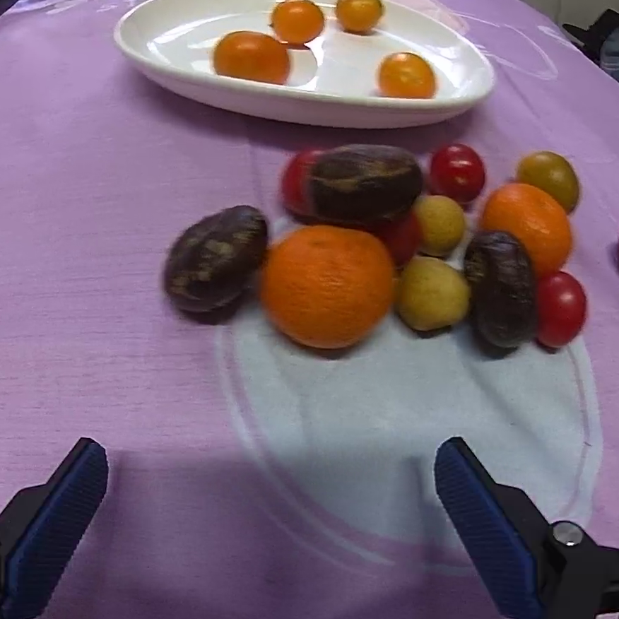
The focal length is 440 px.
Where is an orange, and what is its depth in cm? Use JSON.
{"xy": [325, 280], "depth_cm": 12.8}
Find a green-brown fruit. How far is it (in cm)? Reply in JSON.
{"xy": [215, 258], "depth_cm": 13.2}
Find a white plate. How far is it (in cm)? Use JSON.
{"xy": [172, 35], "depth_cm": 26.4}
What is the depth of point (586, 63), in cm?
36.3
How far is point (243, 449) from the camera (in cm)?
13.0
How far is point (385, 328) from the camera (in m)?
0.16
